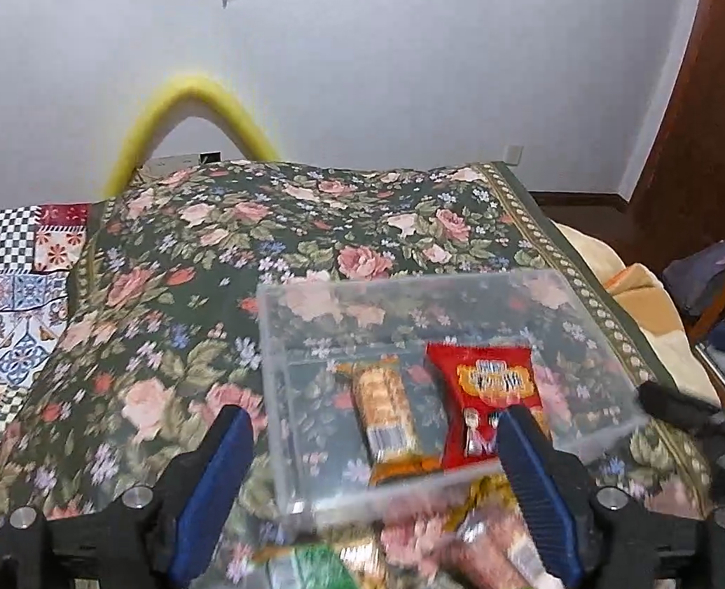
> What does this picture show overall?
A gripper is positioned over a flower-patterned cloth where a clear plastic container holds two snack packets, with more packets lying in front of it.
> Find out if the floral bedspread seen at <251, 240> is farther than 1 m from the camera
nope
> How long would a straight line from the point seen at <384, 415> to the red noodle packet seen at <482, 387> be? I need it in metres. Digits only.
0.078
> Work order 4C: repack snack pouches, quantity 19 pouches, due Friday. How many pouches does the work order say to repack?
The work order says to repack 19 pouches.
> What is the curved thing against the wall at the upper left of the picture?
It is a yellow arch-shaped object.
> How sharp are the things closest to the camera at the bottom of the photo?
Somewhat blurry
